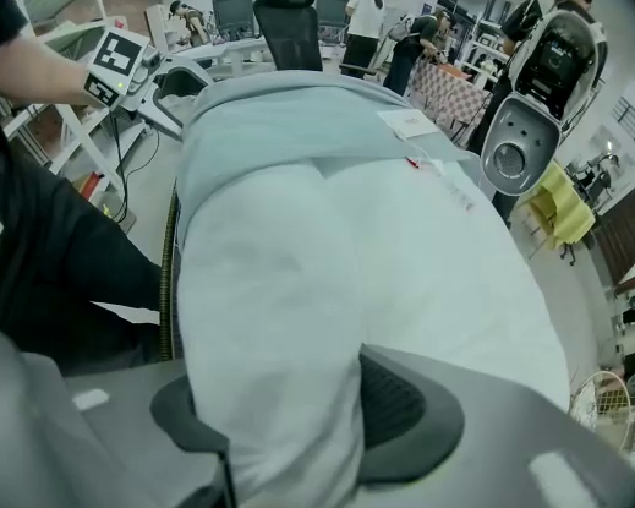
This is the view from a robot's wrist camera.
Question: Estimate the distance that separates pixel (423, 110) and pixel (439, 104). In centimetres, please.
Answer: 87.7 centimeters.

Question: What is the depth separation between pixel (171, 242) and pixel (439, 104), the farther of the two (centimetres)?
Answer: 127.9 centimeters.

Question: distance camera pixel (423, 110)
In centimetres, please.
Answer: 218.5 centimeters.

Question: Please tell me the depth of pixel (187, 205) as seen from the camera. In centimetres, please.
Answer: 12.1 centimeters.

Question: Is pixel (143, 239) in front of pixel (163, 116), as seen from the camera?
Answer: No.

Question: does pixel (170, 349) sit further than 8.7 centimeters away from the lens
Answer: Yes.

